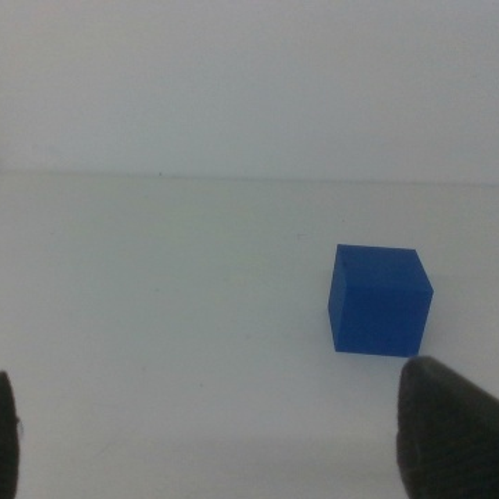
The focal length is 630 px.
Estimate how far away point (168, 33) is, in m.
0.560
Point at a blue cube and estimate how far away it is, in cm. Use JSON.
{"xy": [381, 290], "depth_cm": 36.3}
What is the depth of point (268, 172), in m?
0.622
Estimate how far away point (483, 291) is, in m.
0.460
